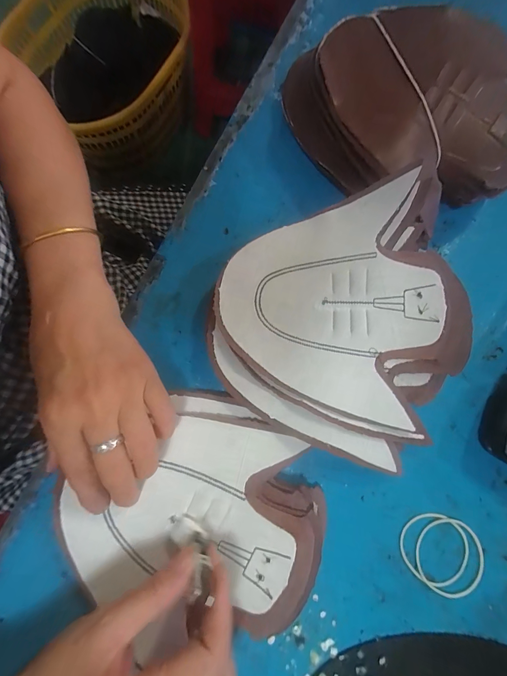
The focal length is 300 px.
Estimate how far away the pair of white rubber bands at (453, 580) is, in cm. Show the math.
Edges: (441, 514), (441, 596)
Actual span: about 6.3 cm
Span in the image = 596 - 514 = 82 px
Distance from the camera = focal length * actual span / span in the image = 300 * 6.3 / 82 = 23.0 cm
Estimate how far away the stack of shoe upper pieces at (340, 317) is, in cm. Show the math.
Edges: (397, 175), (397, 472)
Actual span: about 23.3 cm
Span in the image = 472 - 175 = 297 px
Distance from the camera = focal length * actual span / span in the image = 300 * 23.3 / 297 = 23.5 cm
